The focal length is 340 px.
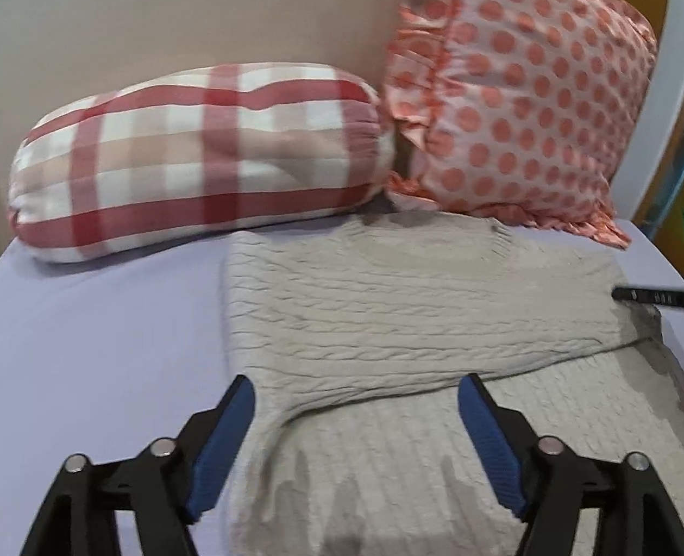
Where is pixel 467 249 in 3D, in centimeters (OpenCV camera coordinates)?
(13.0, -3.1, 32.9)

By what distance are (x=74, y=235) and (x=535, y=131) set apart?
491 millimetres

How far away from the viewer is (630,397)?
0.202 meters

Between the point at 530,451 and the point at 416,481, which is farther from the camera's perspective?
the point at 416,481

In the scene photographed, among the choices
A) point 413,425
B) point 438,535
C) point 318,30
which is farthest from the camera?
point 318,30

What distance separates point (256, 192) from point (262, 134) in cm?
5.1

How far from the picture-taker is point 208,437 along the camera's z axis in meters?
0.076

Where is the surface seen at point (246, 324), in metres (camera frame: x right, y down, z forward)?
(-0.066, 0.032, 0.224)

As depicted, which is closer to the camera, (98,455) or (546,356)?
(98,455)

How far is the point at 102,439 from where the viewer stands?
0.497ft

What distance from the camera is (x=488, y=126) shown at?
0.998 feet

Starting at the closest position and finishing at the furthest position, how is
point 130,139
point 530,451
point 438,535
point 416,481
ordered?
point 530,451 < point 438,535 < point 416,481 < point 130,139

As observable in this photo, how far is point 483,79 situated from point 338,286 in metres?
0.263

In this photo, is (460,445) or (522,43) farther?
(522,43)

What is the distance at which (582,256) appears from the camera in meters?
0.361

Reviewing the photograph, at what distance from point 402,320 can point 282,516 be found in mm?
163

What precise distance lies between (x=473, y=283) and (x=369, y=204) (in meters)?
0.143

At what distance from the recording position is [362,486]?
6.14 inches

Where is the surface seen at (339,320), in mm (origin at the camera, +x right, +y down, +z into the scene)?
(-2, 31, 243)

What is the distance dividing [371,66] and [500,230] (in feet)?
0.841

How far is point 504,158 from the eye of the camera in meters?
0.327

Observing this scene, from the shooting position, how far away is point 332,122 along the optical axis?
27.8 centimetres

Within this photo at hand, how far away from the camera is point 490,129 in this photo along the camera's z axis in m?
0.306
